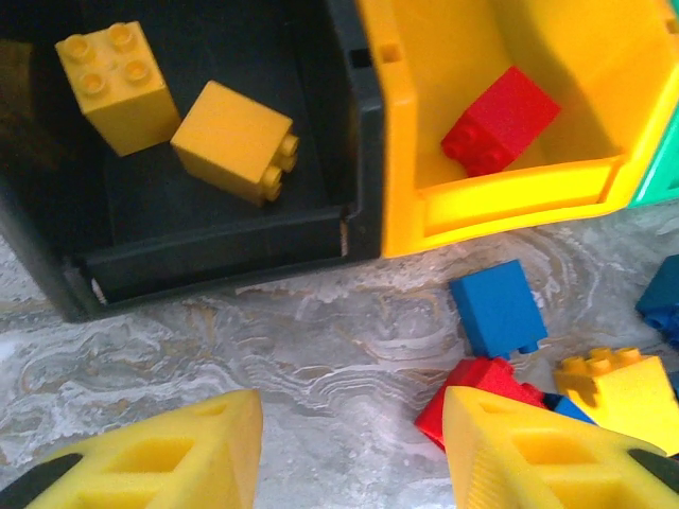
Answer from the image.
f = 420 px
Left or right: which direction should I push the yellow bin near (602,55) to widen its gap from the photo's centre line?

Right.

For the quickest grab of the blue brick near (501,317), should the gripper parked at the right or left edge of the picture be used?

Right.

